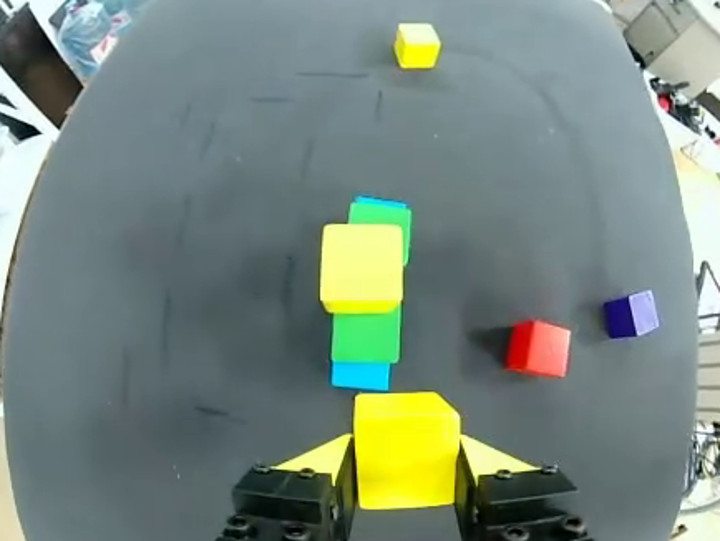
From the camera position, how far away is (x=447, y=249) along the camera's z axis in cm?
22.8

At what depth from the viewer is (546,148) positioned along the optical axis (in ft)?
0.844

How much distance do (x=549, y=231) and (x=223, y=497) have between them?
0.300 metres

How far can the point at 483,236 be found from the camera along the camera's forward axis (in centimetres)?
23.2

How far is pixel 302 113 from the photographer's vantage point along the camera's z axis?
25.5 centimetres

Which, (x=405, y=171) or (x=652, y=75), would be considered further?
(x=652, y=75)

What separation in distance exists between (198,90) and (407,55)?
18.5cm

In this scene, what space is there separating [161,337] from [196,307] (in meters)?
0.034

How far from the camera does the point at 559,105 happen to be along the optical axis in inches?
10.77

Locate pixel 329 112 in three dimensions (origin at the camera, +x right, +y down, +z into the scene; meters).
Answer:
(-0.027, -0.125, 0.256)

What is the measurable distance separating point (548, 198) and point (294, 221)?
0.192 m

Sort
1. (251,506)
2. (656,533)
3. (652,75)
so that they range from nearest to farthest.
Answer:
(251,506) → (656,533) → (652,75)

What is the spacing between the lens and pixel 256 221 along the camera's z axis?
229 mm

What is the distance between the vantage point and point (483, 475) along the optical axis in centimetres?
6.9

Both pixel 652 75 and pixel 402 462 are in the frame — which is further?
pixel 652 75

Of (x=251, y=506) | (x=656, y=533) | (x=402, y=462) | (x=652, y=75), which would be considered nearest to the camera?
(x=251, y=506)

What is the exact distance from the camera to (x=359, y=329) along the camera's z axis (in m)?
0.154

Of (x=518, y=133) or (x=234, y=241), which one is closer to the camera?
(x=234, y=241)

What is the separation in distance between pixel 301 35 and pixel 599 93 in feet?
1.053

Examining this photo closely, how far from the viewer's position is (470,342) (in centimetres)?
21.2

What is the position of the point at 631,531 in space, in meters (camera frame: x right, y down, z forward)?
(0.231, 0.225, 0.168)

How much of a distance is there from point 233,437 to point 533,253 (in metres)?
0.241

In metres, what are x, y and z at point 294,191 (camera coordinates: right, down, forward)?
(-0.046, -0.055, 0.236)
